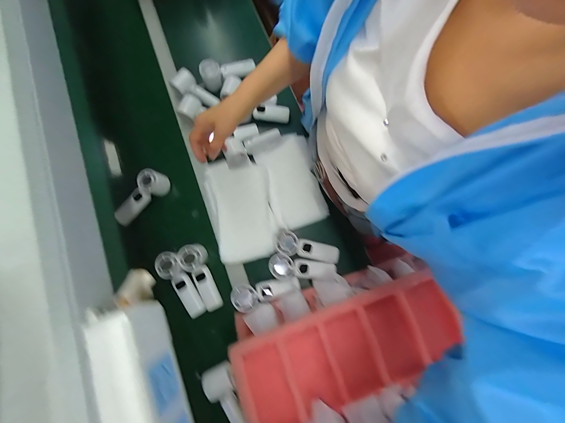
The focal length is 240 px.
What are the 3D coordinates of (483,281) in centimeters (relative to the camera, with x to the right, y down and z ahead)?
(14.3, 5.0, 17.3)

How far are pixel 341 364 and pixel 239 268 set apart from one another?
29.3cm

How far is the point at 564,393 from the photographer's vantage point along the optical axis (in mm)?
148

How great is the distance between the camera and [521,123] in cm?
13.7

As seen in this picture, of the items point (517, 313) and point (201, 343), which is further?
point (201, 343)

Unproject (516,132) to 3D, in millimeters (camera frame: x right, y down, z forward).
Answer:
(131, -44, 136)

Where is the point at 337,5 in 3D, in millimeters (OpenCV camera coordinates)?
(50, -190, 224)

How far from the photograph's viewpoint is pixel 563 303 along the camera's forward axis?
136mm

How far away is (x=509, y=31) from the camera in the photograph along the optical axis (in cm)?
15.0

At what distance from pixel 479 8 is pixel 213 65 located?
0.663 meters

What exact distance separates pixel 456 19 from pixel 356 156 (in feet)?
0.563

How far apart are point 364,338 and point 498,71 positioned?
0.448m

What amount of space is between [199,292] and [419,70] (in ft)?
1.857

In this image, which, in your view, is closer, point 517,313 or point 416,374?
point 517,313

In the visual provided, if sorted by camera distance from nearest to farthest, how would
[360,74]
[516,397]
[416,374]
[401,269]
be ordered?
[516,397], [360,74], [416,374], [401,269]

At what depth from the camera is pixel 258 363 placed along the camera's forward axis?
45.3 centimetres

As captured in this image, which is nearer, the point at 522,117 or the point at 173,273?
the point at 522,117

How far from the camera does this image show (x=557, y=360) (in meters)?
0.145

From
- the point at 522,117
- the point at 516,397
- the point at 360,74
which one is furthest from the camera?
the point at 360,74

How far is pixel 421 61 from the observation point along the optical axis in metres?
0.181

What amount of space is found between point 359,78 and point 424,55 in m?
0.092

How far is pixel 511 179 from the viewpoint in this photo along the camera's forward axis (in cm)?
15.7

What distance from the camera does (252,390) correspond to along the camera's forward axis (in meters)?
0.443
